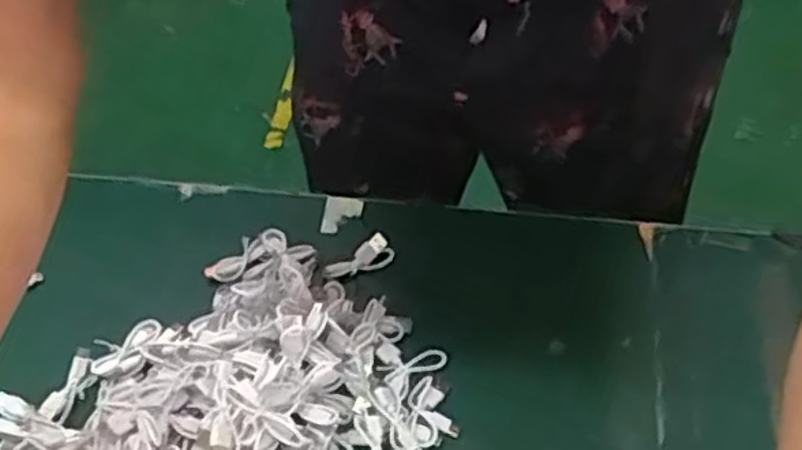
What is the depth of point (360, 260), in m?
0.62
